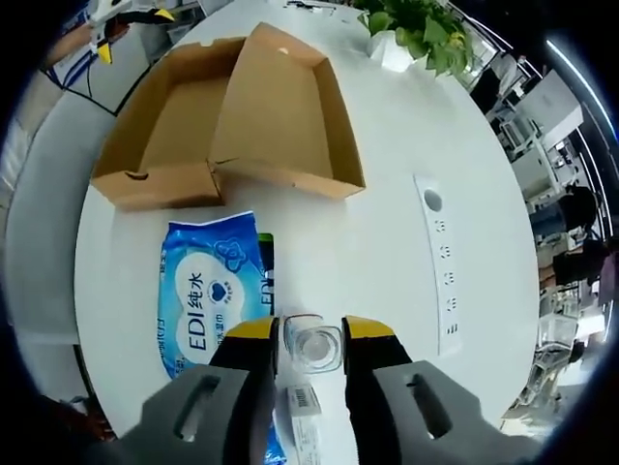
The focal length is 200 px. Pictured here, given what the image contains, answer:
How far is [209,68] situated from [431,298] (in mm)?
545

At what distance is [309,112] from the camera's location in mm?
266

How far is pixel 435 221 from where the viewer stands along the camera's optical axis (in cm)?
27.9

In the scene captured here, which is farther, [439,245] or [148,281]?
[439,245]

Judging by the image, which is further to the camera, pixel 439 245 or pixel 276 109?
pixel 439 245

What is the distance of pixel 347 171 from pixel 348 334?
0.191 m

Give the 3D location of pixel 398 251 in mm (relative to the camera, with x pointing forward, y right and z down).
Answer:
(252, 118, 30)

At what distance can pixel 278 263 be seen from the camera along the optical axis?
0.220 m

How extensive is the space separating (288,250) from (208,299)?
0.337 feet

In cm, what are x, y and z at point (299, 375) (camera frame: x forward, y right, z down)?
(18.6, -1.2, 16.4)

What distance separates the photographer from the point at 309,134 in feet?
0.827

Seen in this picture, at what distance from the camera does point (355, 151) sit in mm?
226

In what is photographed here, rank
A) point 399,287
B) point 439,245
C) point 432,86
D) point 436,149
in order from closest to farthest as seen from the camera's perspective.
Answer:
point 399,287
point 439,245
point 436,149
point 432,86

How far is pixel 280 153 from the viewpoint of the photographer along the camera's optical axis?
206 millimetres

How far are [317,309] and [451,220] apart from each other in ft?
0.871

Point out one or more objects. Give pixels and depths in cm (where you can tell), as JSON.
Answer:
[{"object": "white power strip", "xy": [440, 262], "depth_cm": 26.0}, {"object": "small clear container", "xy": [314, 347]}, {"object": "table", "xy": [387, 174], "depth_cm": 28.5}, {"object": "pack", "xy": [207, 291], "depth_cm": 16.4}, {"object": "box", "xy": [227, 116], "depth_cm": 16.4}]

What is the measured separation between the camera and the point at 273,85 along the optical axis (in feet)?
0.735

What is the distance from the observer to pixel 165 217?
8.16 inches
